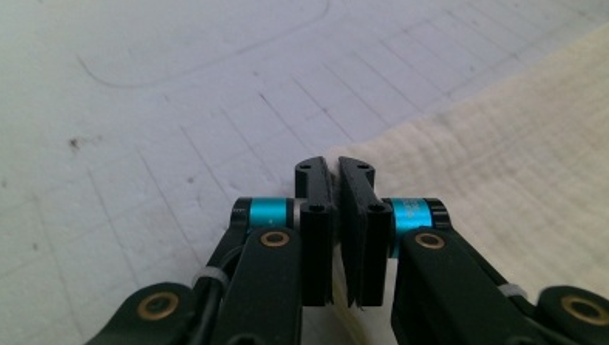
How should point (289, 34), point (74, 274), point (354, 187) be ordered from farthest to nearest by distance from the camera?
point (289, 34) → point (74, 274) → point (354, 187)

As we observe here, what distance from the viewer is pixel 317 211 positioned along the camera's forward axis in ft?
0.260

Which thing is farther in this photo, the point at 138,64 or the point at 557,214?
the point at 138,64

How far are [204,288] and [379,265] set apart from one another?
41 mm

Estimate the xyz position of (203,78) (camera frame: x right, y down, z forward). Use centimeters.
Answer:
(-4.9, -4.6, 16.1)

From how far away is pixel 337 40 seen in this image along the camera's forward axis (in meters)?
0.185

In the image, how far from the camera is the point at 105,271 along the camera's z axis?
0.359 ft

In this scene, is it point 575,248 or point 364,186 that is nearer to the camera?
point 364,186

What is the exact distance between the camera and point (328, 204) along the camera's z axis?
80 mm

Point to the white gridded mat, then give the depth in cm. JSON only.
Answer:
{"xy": [127, 140], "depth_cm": 13.8}

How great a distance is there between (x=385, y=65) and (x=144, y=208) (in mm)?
135

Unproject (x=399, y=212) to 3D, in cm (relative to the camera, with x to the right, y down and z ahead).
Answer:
(2.3, 1.0, 8.2)

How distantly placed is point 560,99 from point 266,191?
15.7 cm

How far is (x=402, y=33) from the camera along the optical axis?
0.194m

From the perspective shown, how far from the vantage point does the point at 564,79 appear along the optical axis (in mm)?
181

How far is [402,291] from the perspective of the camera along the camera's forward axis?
0.238 ft

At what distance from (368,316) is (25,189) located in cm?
13.0

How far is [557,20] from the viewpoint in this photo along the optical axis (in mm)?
216

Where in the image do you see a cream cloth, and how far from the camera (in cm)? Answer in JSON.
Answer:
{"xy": [529, 177], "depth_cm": 14.6}
